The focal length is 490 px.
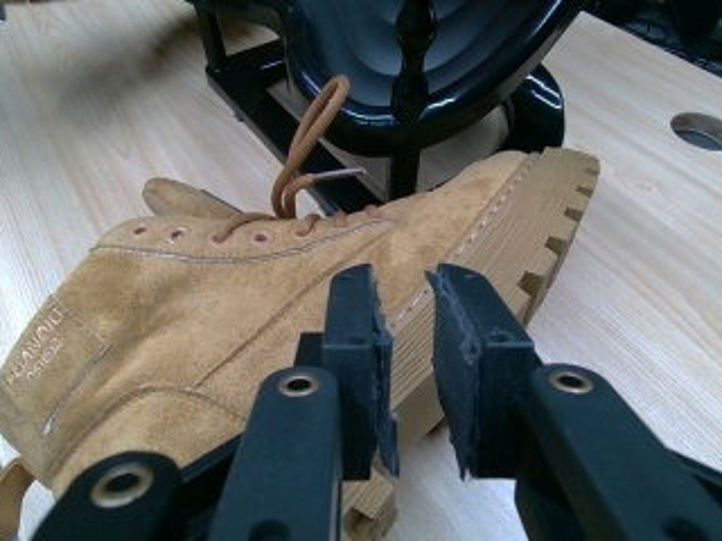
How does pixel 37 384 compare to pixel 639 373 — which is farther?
pixel 639 373

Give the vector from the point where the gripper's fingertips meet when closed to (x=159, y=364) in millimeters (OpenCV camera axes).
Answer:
(-77, 25, 53)

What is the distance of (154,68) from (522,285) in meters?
0.408

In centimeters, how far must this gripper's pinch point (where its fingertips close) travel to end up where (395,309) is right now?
5.6

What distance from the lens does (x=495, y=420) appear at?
75 mm

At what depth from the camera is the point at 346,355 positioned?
7.4cm

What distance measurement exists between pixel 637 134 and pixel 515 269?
0.966 feet

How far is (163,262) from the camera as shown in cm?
18.5

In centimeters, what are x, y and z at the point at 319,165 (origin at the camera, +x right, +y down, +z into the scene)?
(-2.9, -7.3, 34.3)

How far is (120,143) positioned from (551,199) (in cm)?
32.7

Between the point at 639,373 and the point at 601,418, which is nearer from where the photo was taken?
the point at 601,418

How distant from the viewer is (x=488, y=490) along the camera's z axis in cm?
22.0

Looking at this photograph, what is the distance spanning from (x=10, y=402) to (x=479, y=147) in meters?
0.326

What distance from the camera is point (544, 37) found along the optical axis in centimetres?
21.3

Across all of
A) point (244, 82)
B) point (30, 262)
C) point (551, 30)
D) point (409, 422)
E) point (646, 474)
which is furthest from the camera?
point (244, 82)

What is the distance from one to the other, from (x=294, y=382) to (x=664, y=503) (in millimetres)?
46

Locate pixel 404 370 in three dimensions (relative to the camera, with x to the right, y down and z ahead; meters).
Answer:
(0.014, 0.032, 0.155)

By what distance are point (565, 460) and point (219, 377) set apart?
0.124 meters

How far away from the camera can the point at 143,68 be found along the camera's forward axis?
439mm

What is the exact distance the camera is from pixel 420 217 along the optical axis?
192 millimetres

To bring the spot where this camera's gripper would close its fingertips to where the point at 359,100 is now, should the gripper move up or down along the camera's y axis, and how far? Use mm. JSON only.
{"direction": "up", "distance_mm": 88}

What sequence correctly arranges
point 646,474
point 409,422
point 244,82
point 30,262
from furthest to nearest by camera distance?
point 244,82, point 30,262, point 409,422, point 646,474

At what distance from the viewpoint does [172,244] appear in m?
0.191

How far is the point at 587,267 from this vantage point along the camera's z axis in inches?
11.91

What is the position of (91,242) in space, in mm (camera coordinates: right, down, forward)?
(-173, -18, 314)

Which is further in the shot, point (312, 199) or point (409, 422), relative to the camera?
point (312, 199)

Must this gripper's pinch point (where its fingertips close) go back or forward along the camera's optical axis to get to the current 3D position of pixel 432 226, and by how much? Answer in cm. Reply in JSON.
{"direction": "forward", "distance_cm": 7.4}
